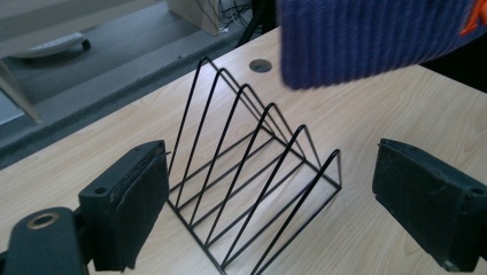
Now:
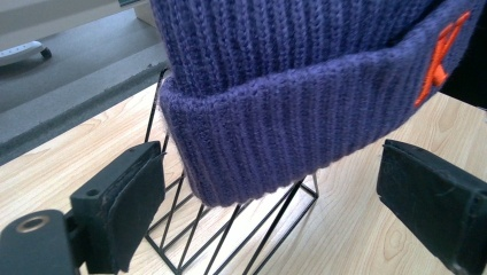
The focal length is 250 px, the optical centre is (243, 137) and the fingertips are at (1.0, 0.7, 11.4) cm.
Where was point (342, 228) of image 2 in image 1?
[364, 220]
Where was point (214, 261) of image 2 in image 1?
[238, 241]
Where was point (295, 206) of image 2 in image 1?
[318, 196]
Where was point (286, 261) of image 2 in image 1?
[307, 246]
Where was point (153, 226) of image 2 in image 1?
[183, 205]
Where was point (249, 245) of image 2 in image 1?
[272, 229]
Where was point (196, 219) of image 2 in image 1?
[224, 200]
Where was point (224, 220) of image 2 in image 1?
[249, 204]
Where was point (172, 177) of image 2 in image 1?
[202, 161]
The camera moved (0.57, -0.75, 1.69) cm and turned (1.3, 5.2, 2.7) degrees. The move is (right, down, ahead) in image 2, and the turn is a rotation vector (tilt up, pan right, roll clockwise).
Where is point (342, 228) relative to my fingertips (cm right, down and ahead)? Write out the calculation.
Match in image 1: (364, 220)
Lens distortion: small
With the camera's turn undone = (364, 220) rotated by (-1.3, -5.2, -2.7) degrees = (342, 218)
Shift in y = 218 - 228 = -10 px
Pixels from centre = 218 - 137 = 81 px
Depth = (focal length · move down - pixels from centre · move ahead) / shift = (250 · (-0.75) - 81 · 1.69) / (-10) = (-187.5 - 136.89) / (-10) = -324.39 / (-10) = 32.4 cm
Right of the camera = (x - centre x) · depth / focal length = (342 - 243) · 32.4 / 250 = 12.8 cm
Down from the camera = (y - centre y) · depth / focal length = (228 - 137) · 32.4 / 250 = 11.8 cm
From the fingertips = (right, down, depth) - fingertips = (12.8, 11.8, 32.4) - (1.0, 0.7, 11.4) = (11.8, 11.1, 21.0) cm
If I closed now, would that point be between the fingertips? no
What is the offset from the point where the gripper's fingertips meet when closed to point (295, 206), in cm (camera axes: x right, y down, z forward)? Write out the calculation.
Match in image 1: (318, 196)
Lens distortion: small
With the camera's turn undone = (318, 196) rotated by (-1.3, -5.2, -2.7) degrees = (297, 198)
Shift in y = 198 - 206 = -8 px, too small to triangulate
Depth by eye ≈ 33.3 cm
Right of the camera = (x - centre x) · depth / focal length = (295 - 243) · 33.3 / 250 = 6.9 cm
Down from the camera = (y - centre y) · depth / focal length = (206 - 137) · 33.3 / 250 = 9.2 cm
From the fingertips = (right, down, depth) - fingertips = (6.9, 9.2, 33.3) - (1.0, 0.7, 11.4) = (5.9, 8.5, 21.9) cm
If I closed now, would that point be between the fingertips? no
